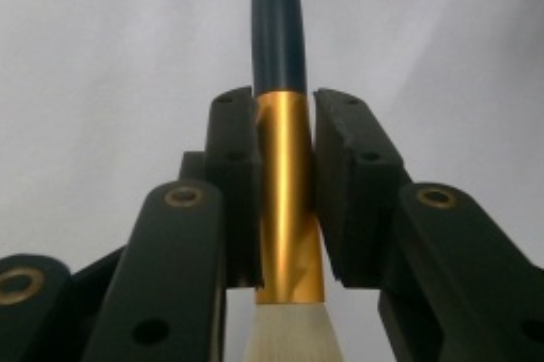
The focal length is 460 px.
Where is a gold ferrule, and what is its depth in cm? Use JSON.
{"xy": [291, 239], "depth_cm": 9.9}
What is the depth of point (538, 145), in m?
0.207
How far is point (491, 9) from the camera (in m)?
0.217
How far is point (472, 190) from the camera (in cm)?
19.8
